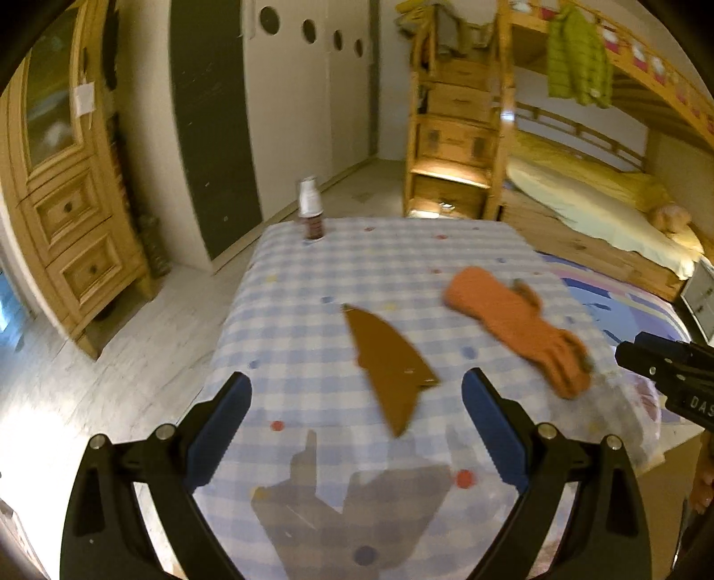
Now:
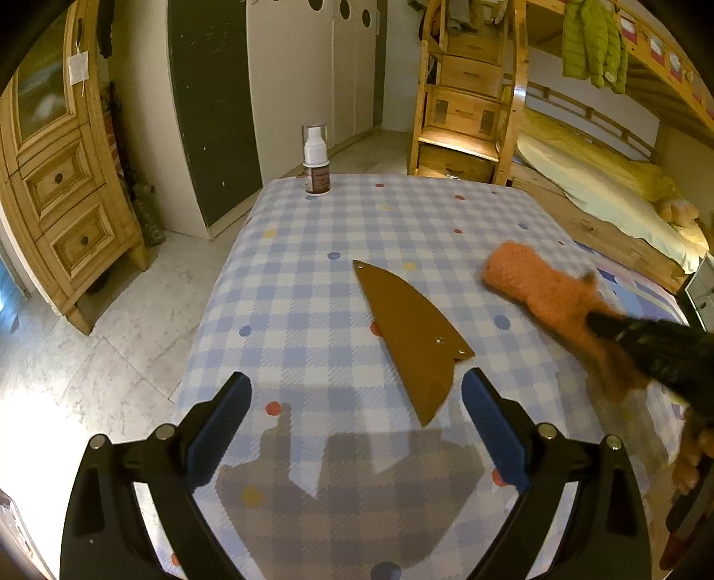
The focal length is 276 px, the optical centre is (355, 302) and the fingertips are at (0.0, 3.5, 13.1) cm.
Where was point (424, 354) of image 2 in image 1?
[398, 382]
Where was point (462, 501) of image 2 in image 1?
[438, 502]
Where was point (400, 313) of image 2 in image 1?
[381, 349]
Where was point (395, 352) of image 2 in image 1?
[376, 380]
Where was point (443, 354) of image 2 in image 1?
[413, 382]
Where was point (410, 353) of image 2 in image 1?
[386, 382]
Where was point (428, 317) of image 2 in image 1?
[403, 352]
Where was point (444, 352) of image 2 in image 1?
[414, 380]
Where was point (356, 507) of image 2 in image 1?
[342, 505]
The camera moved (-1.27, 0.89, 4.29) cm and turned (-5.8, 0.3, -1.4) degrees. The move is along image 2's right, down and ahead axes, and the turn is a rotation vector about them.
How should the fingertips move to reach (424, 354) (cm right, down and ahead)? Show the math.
Match in image 1: (398, 382)
Lens distortion: small
Corrected for the turn = (398, 382) rotated by (5.8, -0.3, 1.4) degrees = (394, 353)
Shift in x = 394 − 424 = -30 px
Pixels from centre = 394 − 355 = 39 px
Depth = (focal length × move right − pixels from centre × move ahead) / shift = (276 × (-1.27) − 39 × 4.29) / (-30) = (-350.52 − 167.31) / (-30) = -517.83 / (-30) = 17.3 cm
Right of the camera ≈ 4.5 cm
Down from the camera ≈ 3.4 cm
Offset = (right, down, depth) − fingertips = (4.5, 3.4, 17.3) − (0.0, 3.5, 13.1) = (4.5, -0.1, 4.2) cm
Between the fingers? no
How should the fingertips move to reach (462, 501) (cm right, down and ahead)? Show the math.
Match in image 1: (438, 502)
Lens distortion: too large to triangulate
Estimated depth ≈ 11.1 cm
Right of the camera ≈ 5.8 cm
Down from the camera ≈ 10.7 cm
Offset = (right, down, depth) − fingertips = (5.8, 10.7, 11.1) − (0.0, 3.5, 13.1) = (5.8, 7.2, -2.0) cm
Between the fingers? no
